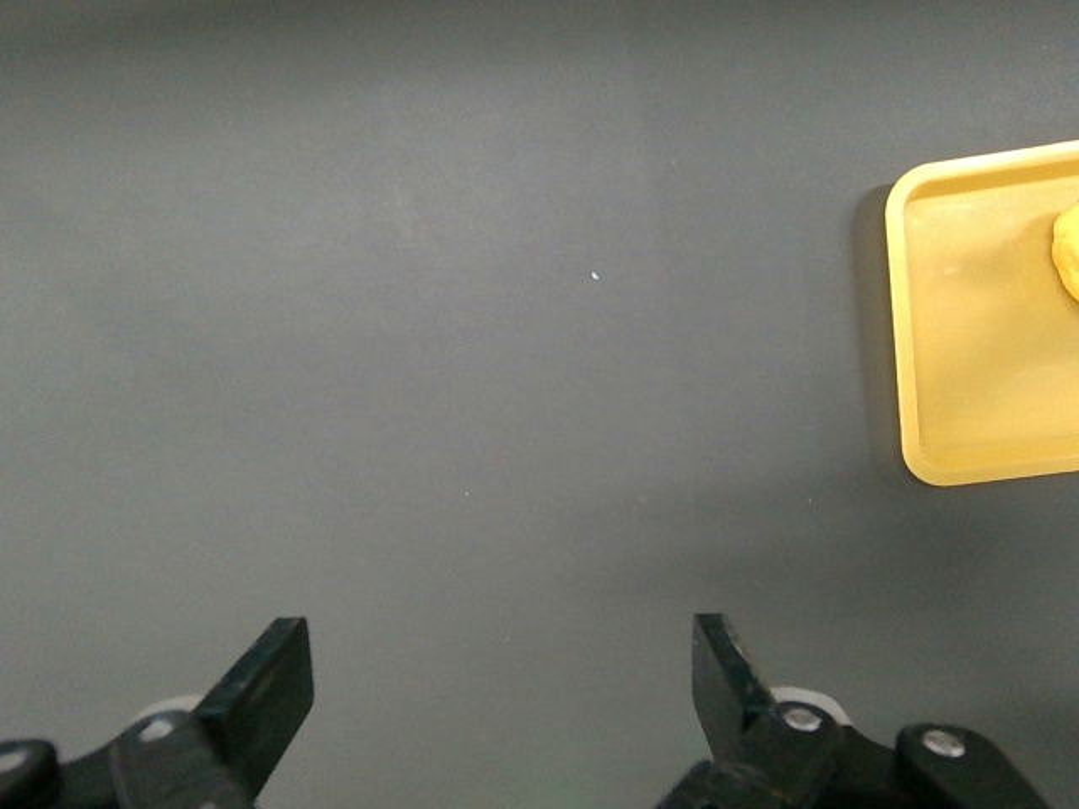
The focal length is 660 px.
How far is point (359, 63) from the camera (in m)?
0.545
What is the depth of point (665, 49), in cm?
53.0
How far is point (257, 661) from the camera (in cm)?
12.8
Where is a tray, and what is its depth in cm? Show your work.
Position in the image: (977, 336)
Opposite edges: (982, 155), (982, 479)
Size in pixels = 479 - 155 = 324 px
True size: about 26.4 cm
Distance from the camera = focal length * true size / size in pixels = 660 * 26.4 / 324 = 53.8 cm
